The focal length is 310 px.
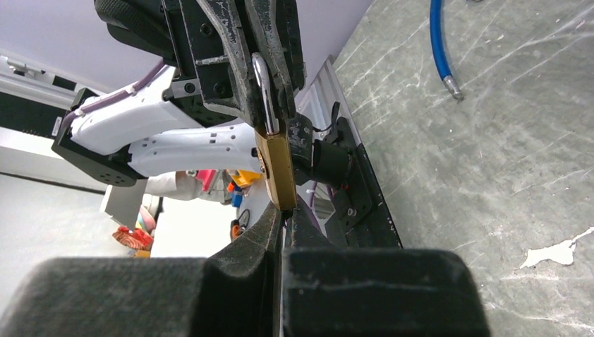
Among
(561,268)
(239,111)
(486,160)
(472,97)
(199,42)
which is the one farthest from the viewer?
(472,97)

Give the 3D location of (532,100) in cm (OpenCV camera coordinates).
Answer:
(20.4, -5.9, 26.0)

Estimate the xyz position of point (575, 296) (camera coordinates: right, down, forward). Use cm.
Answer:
(18.8, 8.6, 20.3)

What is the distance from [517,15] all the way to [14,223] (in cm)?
336.7

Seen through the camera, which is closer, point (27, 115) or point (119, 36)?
point (119, 36)

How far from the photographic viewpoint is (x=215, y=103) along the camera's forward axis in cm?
16.0

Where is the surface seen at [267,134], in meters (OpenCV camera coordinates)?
(-0.011, -0.012, 0.112)

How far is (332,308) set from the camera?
0.030 metres

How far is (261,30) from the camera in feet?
0.374

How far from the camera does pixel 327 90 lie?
0.633 meters

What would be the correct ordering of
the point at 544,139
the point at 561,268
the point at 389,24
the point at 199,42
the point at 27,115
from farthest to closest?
the point at 27,115 → the point at 389,24 → the point at 544,139 → the point at 561,268 → the point at 199,42

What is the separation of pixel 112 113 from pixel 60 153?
109mm

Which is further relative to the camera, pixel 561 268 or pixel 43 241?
pixel 43 241

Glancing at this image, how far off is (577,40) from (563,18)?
2.9cm

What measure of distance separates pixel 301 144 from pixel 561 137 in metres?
0.265

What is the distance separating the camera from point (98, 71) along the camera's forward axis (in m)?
0.665

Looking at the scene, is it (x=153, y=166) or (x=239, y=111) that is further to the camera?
(x=153, y=166)

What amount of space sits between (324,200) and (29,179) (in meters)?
3.363

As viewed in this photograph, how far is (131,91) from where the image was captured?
0.345 meters

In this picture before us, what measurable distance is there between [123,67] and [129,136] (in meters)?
0.378

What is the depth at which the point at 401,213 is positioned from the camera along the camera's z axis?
36.4cm

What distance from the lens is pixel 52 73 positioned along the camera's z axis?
26.26 inches

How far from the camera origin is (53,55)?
0.635 meters
